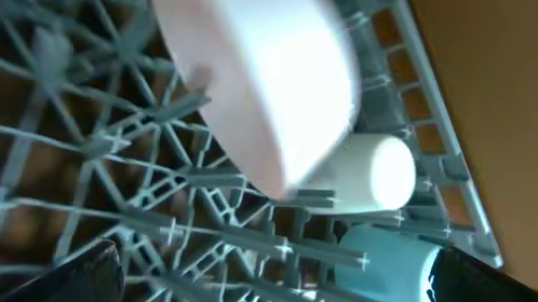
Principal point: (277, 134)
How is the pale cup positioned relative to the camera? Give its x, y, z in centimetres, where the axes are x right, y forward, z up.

(6.9, 25.2, -2.8)

